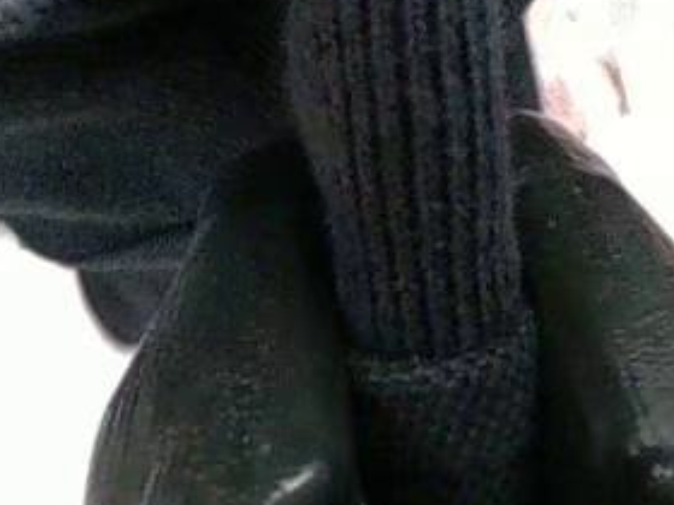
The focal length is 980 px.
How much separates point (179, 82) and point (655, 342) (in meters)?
0.049

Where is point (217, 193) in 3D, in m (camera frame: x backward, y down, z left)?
(-0.078, -0.005, 0.010)

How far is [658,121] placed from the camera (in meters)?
0.942

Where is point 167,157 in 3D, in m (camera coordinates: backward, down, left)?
(-0.102, -0.010, 0.018)

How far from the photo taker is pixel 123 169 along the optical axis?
0.349ft

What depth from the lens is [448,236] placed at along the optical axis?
62 mm

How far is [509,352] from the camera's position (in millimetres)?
64

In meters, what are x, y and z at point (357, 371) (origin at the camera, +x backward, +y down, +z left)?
(-0.065, 0.008, -0.001)

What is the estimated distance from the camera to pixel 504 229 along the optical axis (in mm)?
64

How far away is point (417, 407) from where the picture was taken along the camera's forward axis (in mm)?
64

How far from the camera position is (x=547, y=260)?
6.8 cm

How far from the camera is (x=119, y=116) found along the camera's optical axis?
9.4 centimetres

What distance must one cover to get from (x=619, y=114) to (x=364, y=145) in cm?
93.1

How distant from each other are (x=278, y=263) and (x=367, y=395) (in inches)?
0.43

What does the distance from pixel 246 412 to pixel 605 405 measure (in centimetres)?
2.1

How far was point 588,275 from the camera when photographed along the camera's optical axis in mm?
65
